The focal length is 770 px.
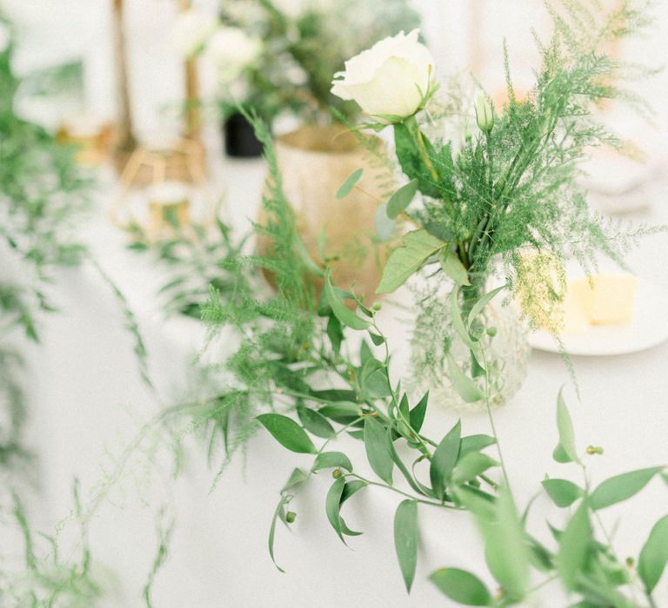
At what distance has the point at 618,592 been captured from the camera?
13.3 inches

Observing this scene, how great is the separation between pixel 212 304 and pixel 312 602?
0.24m

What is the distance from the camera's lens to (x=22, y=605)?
2.34 feet

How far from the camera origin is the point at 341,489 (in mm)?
473

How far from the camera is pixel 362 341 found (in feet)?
1.79

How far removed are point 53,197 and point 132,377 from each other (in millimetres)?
253

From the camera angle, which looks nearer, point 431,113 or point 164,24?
point 431,113

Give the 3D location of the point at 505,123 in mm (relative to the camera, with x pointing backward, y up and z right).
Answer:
(-465, 109, 104)

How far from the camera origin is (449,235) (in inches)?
19.6

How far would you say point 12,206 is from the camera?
88 cm

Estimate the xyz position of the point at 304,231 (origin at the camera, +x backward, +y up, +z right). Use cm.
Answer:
(-67, 6, -3)

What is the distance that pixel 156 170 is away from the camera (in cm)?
96

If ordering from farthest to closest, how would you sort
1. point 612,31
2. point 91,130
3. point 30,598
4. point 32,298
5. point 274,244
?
point 91,130 → point 32,298 → point 30,598 → point 274,244 → point 612,31

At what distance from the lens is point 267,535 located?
613 millimetres

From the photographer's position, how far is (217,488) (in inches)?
26.5

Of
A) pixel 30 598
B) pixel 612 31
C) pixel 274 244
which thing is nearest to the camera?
pixel 612 31

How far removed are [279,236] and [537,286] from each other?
0.66ft

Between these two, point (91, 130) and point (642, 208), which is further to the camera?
point (91, 130)

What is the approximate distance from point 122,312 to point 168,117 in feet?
1.56

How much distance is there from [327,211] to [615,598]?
0.42 meters

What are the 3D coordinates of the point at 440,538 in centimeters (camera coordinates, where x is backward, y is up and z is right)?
(-45, -14, 6)

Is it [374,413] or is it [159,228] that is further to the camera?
[159,228]

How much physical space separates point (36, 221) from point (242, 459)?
42cm
